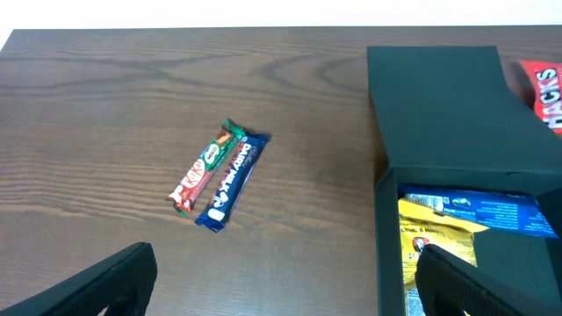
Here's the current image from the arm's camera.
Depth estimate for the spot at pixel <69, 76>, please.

49.8 cm

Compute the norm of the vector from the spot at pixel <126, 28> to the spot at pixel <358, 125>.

46.6 cm

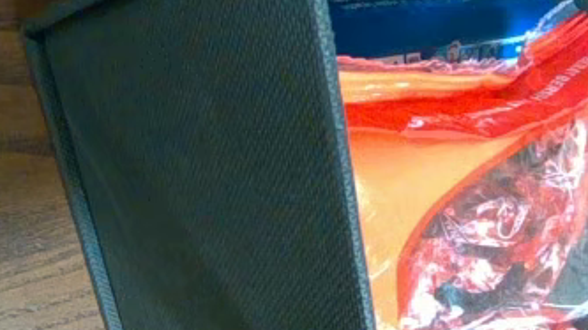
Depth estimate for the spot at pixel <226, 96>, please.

8.1 cm

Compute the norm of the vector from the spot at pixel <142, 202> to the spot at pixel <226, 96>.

3.6 cm

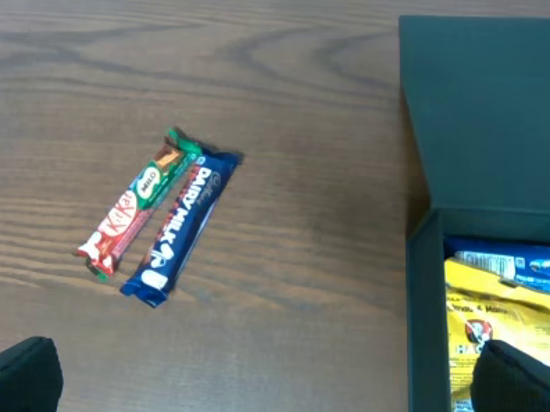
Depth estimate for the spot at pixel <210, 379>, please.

34.7 cm

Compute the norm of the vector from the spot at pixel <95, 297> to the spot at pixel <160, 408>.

10.6 cm

